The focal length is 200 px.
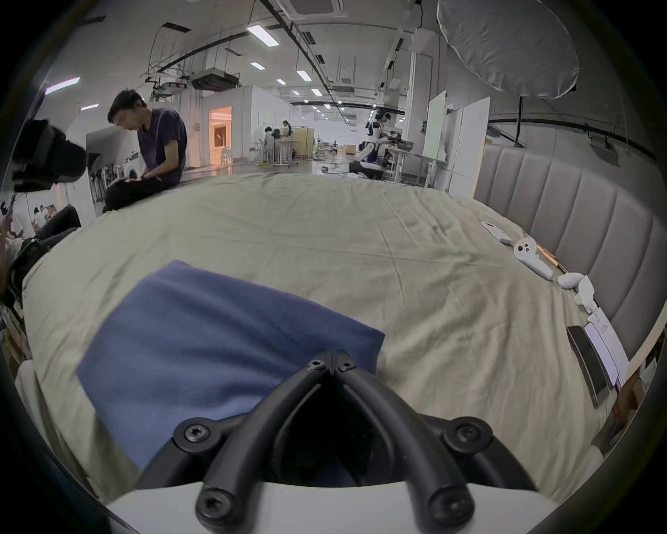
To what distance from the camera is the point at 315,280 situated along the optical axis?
0.227m

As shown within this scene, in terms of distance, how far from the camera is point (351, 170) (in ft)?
11.872

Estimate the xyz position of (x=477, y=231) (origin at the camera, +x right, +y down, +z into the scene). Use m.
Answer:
(0.390, -0.097, 0.439)

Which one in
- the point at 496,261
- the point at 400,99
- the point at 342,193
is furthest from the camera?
the point at 400,99

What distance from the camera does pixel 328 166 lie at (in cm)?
497.7

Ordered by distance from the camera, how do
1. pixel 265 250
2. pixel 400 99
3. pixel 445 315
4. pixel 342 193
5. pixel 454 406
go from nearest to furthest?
pixel 454 406, pixel 445 315, pixel 265 250, pixel 342 193, pixel 400 99

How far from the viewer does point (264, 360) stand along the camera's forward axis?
122 millimetres

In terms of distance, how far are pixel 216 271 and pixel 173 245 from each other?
5.41 inches

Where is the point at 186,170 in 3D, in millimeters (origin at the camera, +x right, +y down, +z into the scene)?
(-5216, -3437, 5138)

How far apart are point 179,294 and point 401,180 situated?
4833mm

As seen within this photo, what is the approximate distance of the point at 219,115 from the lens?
490.0 cm

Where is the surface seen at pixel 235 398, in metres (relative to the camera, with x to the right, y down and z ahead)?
(-0.064, 0.085, 0.099)

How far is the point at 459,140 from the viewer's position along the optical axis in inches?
92.36

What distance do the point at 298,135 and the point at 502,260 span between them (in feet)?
23.403

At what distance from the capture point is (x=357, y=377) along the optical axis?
0.077 meters

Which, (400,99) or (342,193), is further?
(400,99)

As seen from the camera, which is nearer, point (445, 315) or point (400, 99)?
point (445, 315)

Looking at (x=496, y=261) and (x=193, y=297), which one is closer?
(x=193, y=297)

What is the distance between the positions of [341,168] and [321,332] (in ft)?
17.303

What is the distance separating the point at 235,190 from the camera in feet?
1.888

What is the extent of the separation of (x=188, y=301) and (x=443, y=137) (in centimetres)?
441.7

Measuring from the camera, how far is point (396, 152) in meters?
3.506

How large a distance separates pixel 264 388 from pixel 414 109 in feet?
20.814
